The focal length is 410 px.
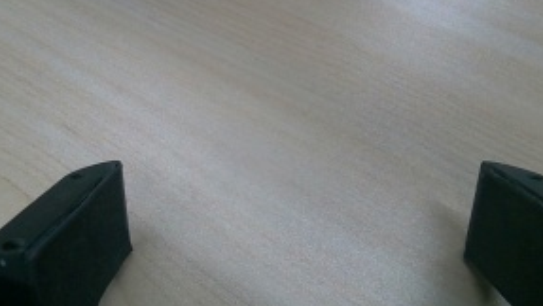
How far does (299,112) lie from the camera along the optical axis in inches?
4.87

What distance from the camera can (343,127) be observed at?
0.398ft

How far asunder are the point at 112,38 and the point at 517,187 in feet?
0.406

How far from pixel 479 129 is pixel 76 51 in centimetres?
12.9

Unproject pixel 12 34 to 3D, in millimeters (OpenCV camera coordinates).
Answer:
(-88, -40, 136)

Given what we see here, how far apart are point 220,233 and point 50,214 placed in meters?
0.048

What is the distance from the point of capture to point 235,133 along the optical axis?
12.0 centimetres

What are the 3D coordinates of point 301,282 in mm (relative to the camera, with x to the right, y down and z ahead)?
(7, 31, 100)

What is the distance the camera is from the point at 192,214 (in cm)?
10.8

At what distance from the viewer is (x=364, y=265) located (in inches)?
4.03

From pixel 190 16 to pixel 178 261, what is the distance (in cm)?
8.5

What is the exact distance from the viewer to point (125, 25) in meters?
0.140

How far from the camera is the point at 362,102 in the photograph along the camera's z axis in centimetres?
12.6

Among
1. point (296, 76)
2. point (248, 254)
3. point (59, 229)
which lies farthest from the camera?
point (296, 76)

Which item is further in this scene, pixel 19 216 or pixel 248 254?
pixel 248 254

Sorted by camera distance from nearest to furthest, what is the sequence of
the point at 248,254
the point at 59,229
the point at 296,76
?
1. the point at 59,229
2. the point at 248,254
3. the point at 296,76

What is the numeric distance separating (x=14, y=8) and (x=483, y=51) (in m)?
0.162

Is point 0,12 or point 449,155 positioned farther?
point 0,12

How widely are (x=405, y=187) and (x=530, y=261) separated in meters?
0.042

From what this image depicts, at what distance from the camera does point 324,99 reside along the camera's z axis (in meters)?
0.126

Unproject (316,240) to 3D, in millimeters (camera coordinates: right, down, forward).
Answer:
(12, 22, 105)

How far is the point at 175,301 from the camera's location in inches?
3.83
